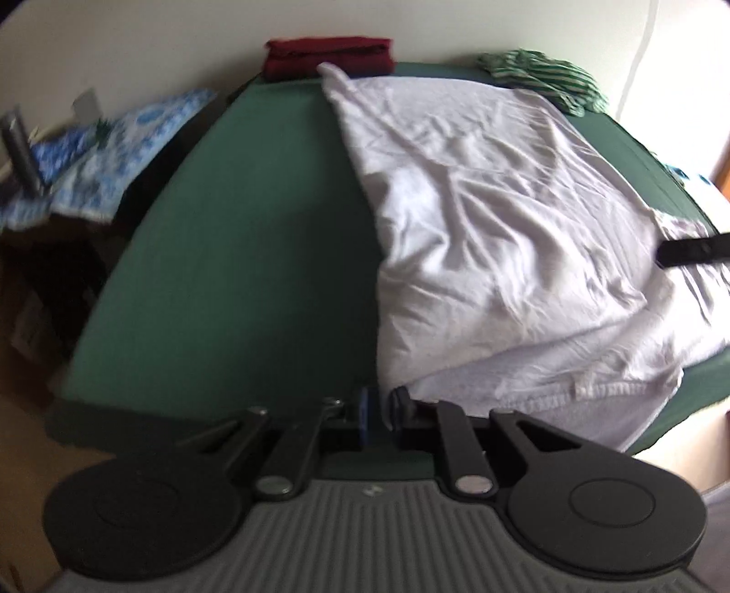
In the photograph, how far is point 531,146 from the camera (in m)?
0.388

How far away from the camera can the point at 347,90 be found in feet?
1.565

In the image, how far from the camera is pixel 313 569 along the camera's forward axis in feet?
0.133

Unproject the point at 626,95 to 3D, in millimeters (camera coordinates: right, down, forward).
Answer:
(759, -635, 645)

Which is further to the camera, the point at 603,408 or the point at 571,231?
the point at 571,231

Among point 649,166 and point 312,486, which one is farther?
point 649,166

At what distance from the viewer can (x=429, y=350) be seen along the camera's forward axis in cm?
17.2

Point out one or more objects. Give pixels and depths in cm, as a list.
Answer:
- crumpled green-striped garment (542, 75): 54.1 cm
- green table (237, 255): 26.5 cm
- folded maroon garment (329, 57): 52.0 cm

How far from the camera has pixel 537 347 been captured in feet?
0.600

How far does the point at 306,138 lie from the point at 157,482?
1.377 feet

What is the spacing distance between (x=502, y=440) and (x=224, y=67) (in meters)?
0.918

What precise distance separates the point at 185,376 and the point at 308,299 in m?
0.104

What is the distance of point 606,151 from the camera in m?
0.424

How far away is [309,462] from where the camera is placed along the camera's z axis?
7.0cm

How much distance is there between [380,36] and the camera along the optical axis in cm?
60.0

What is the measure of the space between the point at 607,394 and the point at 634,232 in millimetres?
244

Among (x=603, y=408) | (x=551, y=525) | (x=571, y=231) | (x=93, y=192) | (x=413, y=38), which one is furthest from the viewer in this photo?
(x=413, y=38)

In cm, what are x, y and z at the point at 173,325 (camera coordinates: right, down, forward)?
(-15.2, 1.3, 22.4)
